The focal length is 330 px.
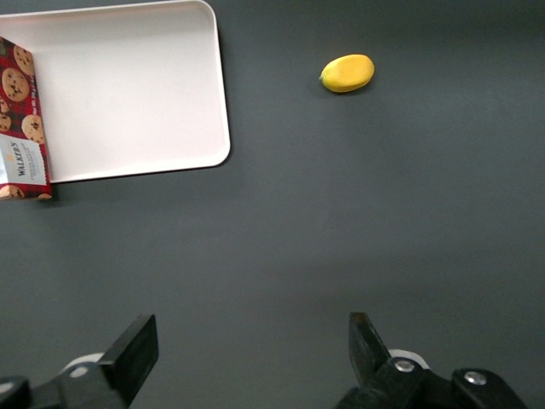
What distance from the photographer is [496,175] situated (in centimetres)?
57.0

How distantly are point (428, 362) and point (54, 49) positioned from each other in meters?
0.839

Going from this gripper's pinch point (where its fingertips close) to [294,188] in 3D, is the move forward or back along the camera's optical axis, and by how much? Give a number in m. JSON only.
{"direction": "forward", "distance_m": 0.407}

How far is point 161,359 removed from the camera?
58.3cm

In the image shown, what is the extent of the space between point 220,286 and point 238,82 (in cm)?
35.1

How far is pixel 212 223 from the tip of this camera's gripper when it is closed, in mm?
420

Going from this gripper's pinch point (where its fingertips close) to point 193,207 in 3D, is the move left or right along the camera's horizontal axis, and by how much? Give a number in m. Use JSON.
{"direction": "left", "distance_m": 0.127}

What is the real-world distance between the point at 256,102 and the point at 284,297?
1.117ft

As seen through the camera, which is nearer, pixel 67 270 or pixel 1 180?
pixel 1 180

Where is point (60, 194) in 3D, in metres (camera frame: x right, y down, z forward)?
(-0.365, -0.024, 0.559)

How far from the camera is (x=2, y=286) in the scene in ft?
1.878

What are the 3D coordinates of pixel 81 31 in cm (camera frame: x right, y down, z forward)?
(-31.6, -29.0, 53.5)

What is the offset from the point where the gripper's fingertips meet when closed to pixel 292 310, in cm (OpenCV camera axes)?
(4.3, 12.6, 41.7)

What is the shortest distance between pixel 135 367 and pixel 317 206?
1.528 feet

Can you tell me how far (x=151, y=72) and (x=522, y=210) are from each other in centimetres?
68.2

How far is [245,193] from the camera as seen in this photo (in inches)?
22.58

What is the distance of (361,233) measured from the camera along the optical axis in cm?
57.4

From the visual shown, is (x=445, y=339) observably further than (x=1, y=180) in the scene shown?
Yes

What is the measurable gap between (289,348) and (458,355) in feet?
1.012

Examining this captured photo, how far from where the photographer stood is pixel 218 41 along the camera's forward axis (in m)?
0.538

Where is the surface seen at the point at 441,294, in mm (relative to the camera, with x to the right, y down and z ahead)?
(297, 152, 585)

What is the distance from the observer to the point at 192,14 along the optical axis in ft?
1.772

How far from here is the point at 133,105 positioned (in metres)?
0.551

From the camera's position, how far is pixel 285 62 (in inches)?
21.28
